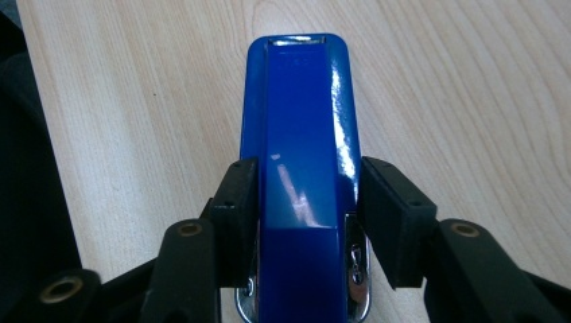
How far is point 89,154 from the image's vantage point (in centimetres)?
14.6

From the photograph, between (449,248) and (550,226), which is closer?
(449,248)

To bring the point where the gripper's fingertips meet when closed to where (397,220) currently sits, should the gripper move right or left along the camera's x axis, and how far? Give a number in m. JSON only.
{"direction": "right", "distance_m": 0.019}

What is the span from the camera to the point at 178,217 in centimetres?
13.8

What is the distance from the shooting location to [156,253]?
0.136 metres

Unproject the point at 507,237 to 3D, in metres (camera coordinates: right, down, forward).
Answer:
(0.098, 0.034, 0.129)

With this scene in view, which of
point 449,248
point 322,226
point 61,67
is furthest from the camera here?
point 61,67

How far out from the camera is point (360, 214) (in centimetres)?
9.7

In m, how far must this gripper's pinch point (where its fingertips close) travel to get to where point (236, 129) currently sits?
0.051

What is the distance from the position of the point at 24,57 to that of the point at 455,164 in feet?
1.163

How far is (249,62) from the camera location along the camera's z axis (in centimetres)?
14.0

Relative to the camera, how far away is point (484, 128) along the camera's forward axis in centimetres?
13.8

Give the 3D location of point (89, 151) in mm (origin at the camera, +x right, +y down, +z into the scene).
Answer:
(-98, -5, 146)

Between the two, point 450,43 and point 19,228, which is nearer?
point 450,43

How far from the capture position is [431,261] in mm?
67

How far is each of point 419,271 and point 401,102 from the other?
0.093 metres

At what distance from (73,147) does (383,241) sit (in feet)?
0.502

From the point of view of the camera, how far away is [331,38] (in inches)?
5.50

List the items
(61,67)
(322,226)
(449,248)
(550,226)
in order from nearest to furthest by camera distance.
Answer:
(449,248) → (322,226) → (550,226) → (61,67)

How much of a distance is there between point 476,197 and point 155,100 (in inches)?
6.36

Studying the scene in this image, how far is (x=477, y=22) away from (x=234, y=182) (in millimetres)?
151

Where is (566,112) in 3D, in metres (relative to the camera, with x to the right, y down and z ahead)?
(0.132, -0.023, 0.137)

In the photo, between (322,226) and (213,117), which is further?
(213,117)

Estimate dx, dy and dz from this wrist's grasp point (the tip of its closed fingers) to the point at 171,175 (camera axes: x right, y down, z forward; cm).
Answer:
(-6.4, 0.0, 3.0)

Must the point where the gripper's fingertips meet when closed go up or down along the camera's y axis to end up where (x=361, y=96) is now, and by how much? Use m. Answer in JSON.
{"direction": "up", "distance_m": 0.039}

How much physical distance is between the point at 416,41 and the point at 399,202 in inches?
4.39

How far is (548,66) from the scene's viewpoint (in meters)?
0.141
